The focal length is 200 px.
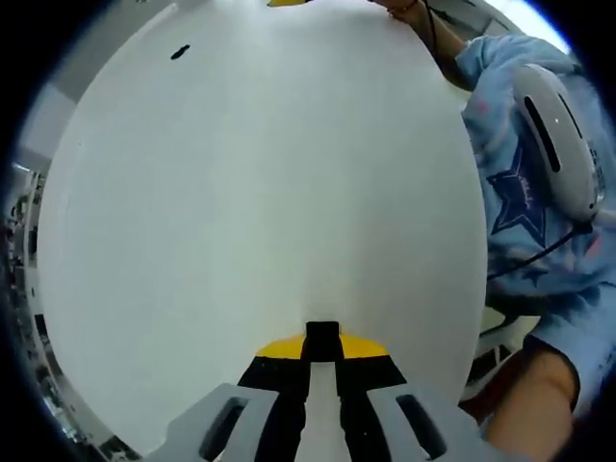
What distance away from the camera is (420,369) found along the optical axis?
0.12m

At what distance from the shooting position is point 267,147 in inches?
5.07

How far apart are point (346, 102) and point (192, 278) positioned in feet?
0.57

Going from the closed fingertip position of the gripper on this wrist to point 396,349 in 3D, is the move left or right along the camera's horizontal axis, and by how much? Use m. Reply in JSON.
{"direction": "right", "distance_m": 0.057}

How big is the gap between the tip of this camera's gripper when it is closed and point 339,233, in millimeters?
58

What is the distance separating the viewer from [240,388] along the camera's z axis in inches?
2.17

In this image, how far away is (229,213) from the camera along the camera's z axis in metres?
0.13

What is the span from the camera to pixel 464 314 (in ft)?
0.39

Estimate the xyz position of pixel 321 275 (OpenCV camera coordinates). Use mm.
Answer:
(3, 20, 123)

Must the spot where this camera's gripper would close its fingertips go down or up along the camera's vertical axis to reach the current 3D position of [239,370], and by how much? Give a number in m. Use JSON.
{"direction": "down", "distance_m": 0.042}

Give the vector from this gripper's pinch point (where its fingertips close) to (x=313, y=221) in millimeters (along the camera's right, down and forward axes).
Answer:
(0, -63, 1)

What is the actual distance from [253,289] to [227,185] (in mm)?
72

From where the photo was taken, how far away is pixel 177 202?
0.13m

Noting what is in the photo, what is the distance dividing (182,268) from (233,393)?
0.10m

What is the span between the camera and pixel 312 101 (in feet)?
0.43

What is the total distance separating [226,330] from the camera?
0.395 feet

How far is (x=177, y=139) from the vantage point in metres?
0.13

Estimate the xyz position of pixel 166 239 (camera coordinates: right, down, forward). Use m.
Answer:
(-0.114, -0.002, 0.125)

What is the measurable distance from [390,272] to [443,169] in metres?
0.09

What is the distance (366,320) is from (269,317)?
0.201 feet

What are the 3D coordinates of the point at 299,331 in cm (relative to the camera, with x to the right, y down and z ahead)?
(-1.1, 5.7, 12.1)

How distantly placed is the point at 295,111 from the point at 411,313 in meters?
0.17
